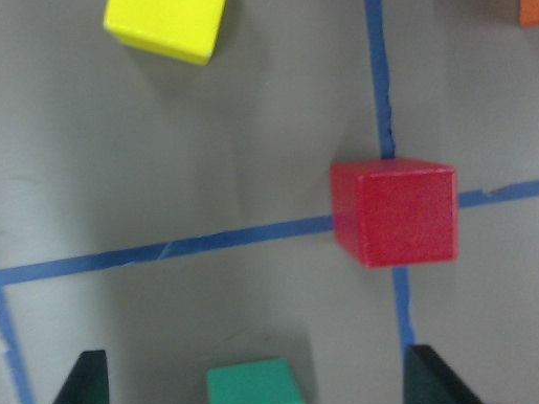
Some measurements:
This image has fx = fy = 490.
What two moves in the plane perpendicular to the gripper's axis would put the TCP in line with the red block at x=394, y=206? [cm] right: 7.5, then up: 3.8
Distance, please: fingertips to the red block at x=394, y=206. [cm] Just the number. 11.8
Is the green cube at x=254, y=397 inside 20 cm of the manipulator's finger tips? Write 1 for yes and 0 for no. 1
